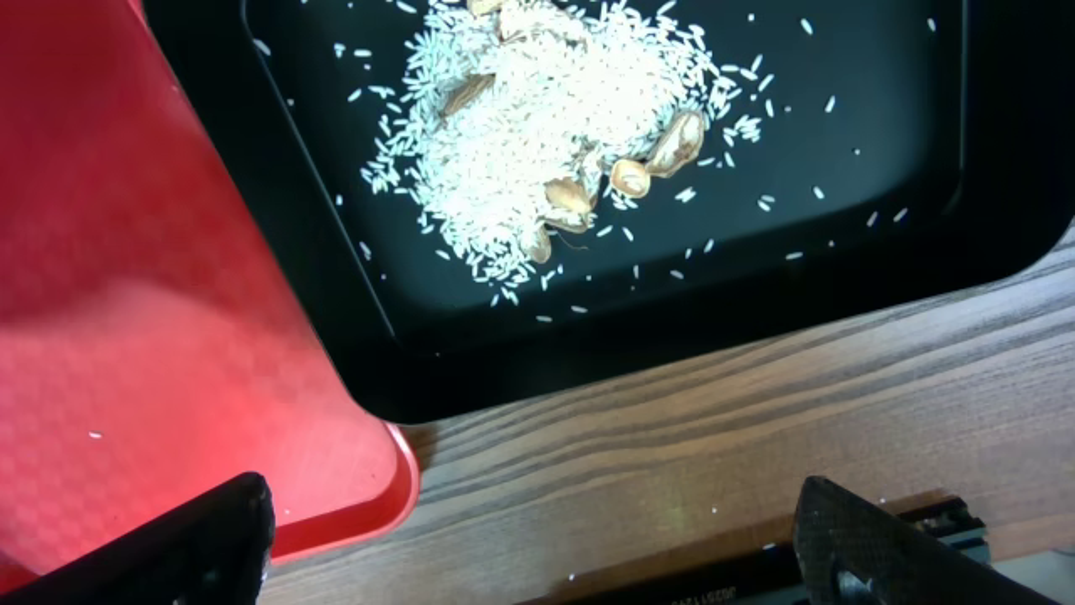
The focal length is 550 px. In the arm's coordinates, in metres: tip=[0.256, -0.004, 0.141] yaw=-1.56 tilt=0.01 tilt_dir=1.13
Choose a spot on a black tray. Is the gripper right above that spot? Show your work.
Black tray: at (953, 110)
Spot straight below the gripper: (538, 243)
Error right in the picture ≈ 0.155 m
Error up in the picture ≈ 0.053 m
Picture right, in the arm's axes = (cos(yaw), sin(yaw)) = (cos(-1.56), sin(-1.56)) = (0.011, -1.000)
Picture up, in the arm's axes = (-sin(yaw), cos(yaw)) = (1.000, 0.011)
Move = error right × picture right + error up × picture up = 0.155 × (0.011, -1.000) + 0.053 × (1.000, 0.011) = (0.055, -0.154) m
Target = tip + move = (0.256, -0.004) + (0.055, -0.154) = (0.311, -0.158) m
Distance to move = √(0.055² + (-0.154)²) = 0.164 m
Lined up (within 0.02 m)? 0.164 ≥ 0.02, so no
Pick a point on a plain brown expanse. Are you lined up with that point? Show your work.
Plain brown expanse: at (909, 400)
Spot straight below the gripper: (538, 243)
Error right in the picture ≈ 0.180 m
Error up in the picture ≈ -0.080 m
Picture right, in the arm's axes = (cos(yaw), sin(yaw)) = (cos(-1.56), sin(-1.56)) = (0.011, -1.000)
Picture up, in the arm's axes = (-sin(yaw), cos(yaw)) = (1.000, 0.011)
Move = error right × picture right + error up × picture up = 0.180 × (0.011, -1.000) + (-0.080) × (1.000, 0.011) = (-0.078, -0.181) m
Target = tip + move = (0.256, -0.004) + (-0.078, -0.181) = (0.178, -0.185) m
Distance to move = √((-0.078)² + (-0.181)²) = 0.197 m
Lined up (within 0.02 m)? 0.197 ≥ 0.02, so no
